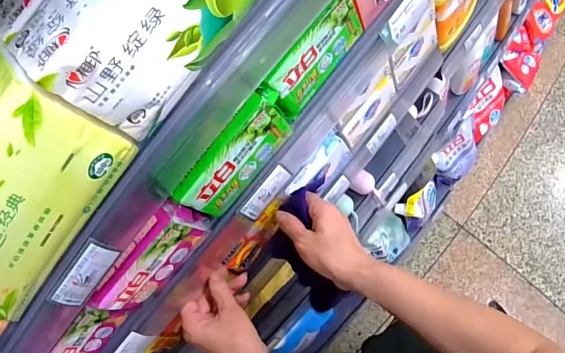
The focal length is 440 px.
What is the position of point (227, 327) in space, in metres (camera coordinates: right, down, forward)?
(-0.054, 0.154, 0.421)

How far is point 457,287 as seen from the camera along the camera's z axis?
126.0 cm

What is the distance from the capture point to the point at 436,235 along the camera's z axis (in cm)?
132.3

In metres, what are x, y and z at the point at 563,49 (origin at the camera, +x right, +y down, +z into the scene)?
(1.066, -0.473, 1.336)

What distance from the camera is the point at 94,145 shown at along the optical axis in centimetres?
23.5

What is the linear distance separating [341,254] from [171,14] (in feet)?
0.929

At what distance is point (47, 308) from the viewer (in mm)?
287

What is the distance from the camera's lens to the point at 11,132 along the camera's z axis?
0.189 metres

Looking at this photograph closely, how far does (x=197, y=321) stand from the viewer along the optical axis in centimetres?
43.1

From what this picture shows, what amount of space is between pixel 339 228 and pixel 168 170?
0.203m

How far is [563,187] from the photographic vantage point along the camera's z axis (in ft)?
4.038

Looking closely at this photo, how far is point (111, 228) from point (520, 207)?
1.322 metres

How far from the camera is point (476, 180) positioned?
1.317 m

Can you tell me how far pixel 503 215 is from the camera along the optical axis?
1.276 meters

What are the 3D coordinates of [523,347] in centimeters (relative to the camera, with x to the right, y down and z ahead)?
(21.3, 14.7, 31.7)
